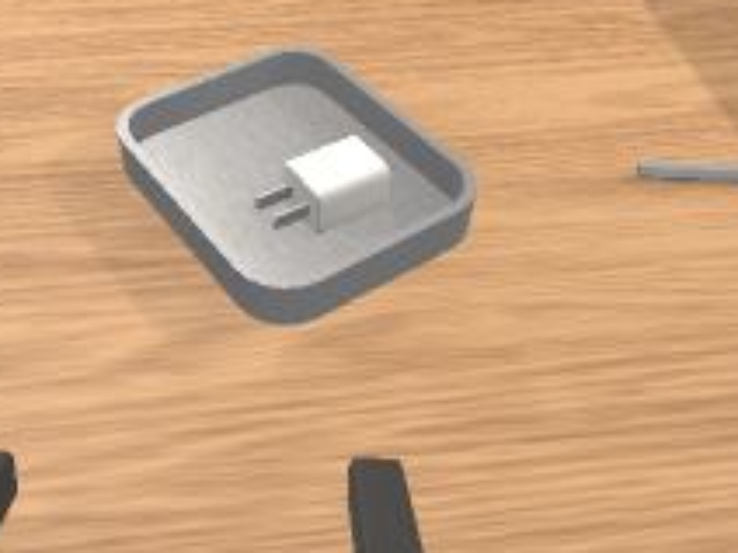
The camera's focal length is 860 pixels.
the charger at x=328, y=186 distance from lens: 32.6cm
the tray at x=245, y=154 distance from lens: 36.9cm
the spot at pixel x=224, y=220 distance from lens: 34.0cm
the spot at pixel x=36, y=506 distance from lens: 25.2cm
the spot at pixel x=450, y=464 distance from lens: 27.4cm
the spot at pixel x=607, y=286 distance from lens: 33.3cm
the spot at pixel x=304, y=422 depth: 28.1cm
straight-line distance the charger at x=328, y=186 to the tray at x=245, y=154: 6.1cm
